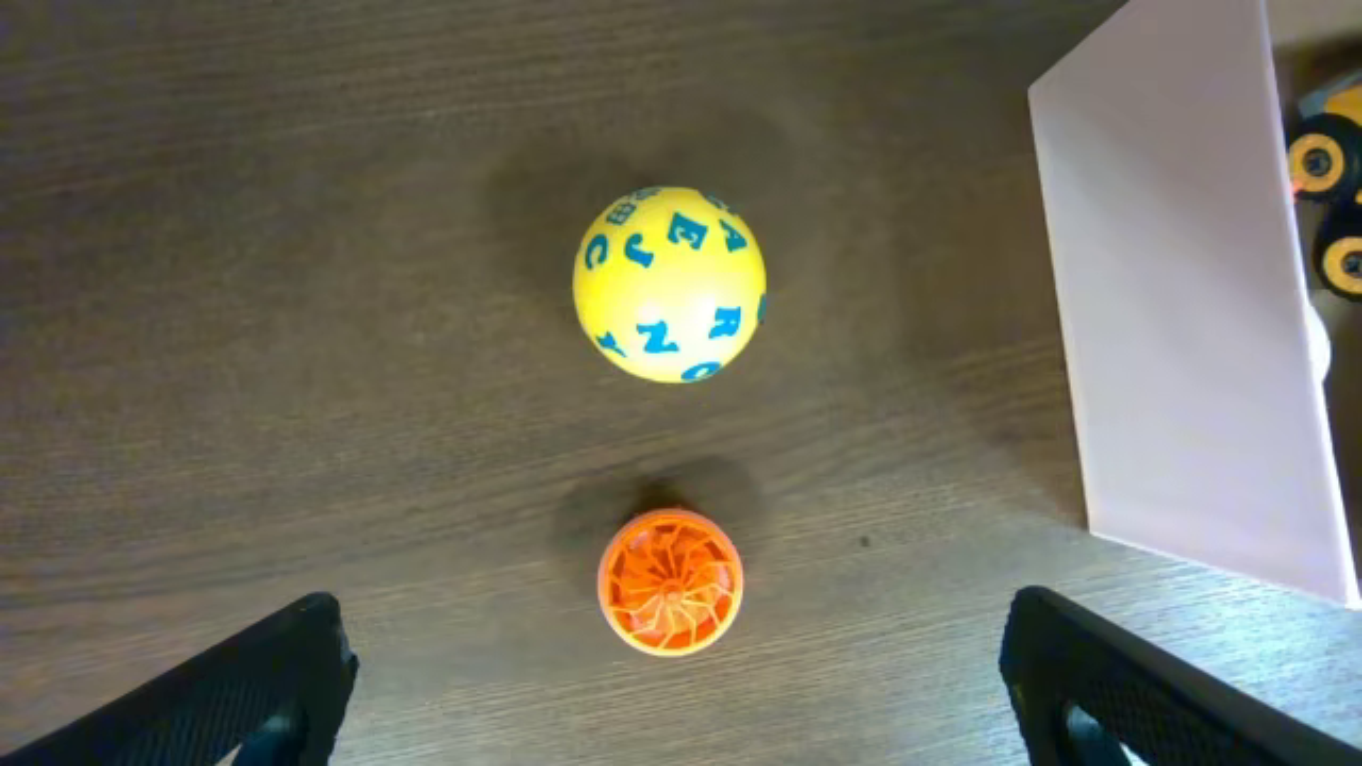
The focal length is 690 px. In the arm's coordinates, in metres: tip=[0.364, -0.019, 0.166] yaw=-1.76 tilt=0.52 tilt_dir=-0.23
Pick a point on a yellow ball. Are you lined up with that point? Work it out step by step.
Yellow ball: at (669, 281)
Where the gripper would land: (670, 506)
Gap right in the picture ≈ -0.002 m
Gap up in the picture ≈ 0.073 m
Picture right, in the arm's axes = (cos(yaw), sin(yaw)) = (cos(-1.76), sin(-1.76)) = (-0.188, -0.982)
Picture up, in the arm's axes = (-sin(yaw), cos(yaw)) = (0.982, -0.188)
Move = gap right · picture right + gap up · picture up = -0.002 · (-0.188, -0.982) + 0.073 · (0.982, -0.188) = (0.072, -0.012) m
Goal = tip + move = (0.364, -0.019) + (0.072, -0.012) = (0.436, -0.031) m
Distance to move = √(0.072² + (-0.012)²) = 0.073 m
Lined up (within 0.02 m)? 0.073 ≥ 0.02, so no
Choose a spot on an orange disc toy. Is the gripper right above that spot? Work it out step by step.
Orange disc toy: at (671, 579)
Where the gripper would land: (670, 506)
Gap right in the picture ≈ 0.001 m
Gap up in the picture ≈ -0.024 m
Picture right, in the arm's axes = (cos(yaw), sin(yaw)) = (cos(-1.76), sin(-1.76)) = (-0.188, -0.982)
Picture up, in the arm's axes = (-sin(yaw), cos(yaw)) = (0.982, -0.188)
Move = gap right · picture right + gap up · picture up = 0.001 · (-0.188, -0.982) + (-0.024) · (0.982, -0.188) = (-0.024, 0.004) m
Goal = tip + move = (0.364, -0.019) + (-0.024, 0.004) = (0.340, -0.015) m
Distance to move = √((-0.024)² + 0.004²) = 0.024 m
Lined up (within 0.02 m)? 0.024 ≥ 0.02, so no
